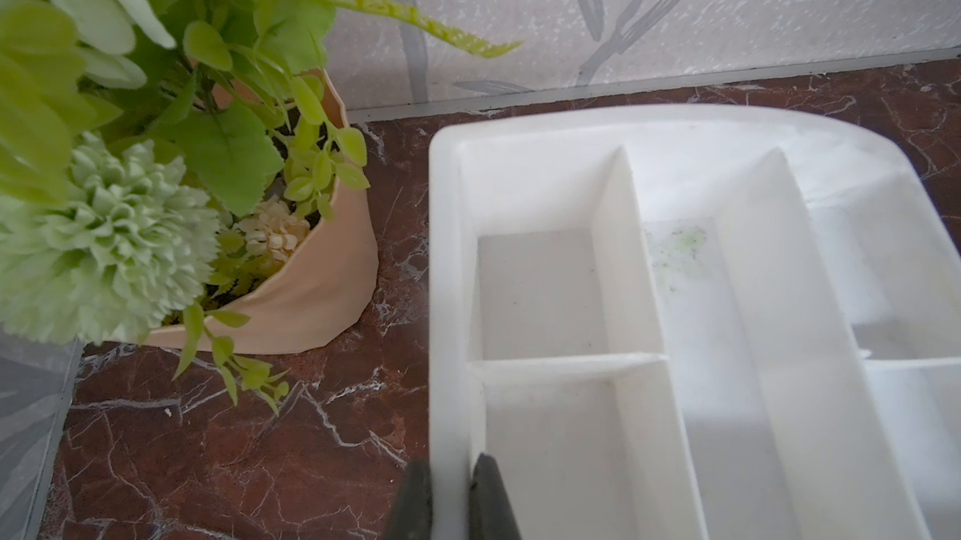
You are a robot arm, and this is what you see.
- Which side is the white organiser at pixel (716, 352) on compared to the potted plant at pixel (138, 183) in the image, right or left?
- right
- Does the flower pot at pixel (309, 302) have to shift right or left so it's in the horizontal middle of the photo?
- right
- Measured from the camera, is the potted plant at pixel (138, 183) farther or closer than the white organiser at pixel (716, 352)?
- closer
- In this photo, which way must the white organiser at pixel (716, 352) travel vertically to reach the potted plant at pixel (138, 183): up or down?
- up
- As seen in the frame, should the flower pot at pixel (309, 302) be carried up or down to reach the potted plant at pixel (138, 183)?
- up
- To get to the flower pot at pixel (309, 302), which way along the depth axis does the potted plant at pixel (138, 183) move, closer to the camera or farther from it?
- farther
